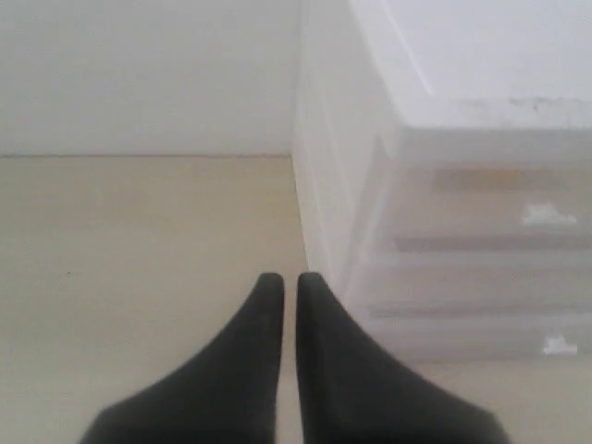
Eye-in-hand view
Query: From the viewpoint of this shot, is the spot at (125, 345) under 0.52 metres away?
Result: yes
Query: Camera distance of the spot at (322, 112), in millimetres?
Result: Depth: 332 millimetres.
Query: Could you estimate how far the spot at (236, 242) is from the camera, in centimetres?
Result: The spot at (236, 242) sits about 44.4 centimetres away.
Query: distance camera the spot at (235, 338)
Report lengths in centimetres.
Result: The spot at (235, 338) sits about 8.2 centimetres away.
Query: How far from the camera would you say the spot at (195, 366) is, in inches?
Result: The depth is 2.8 inches.
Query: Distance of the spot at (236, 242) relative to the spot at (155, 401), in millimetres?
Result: The distance is about 388 millimetres.
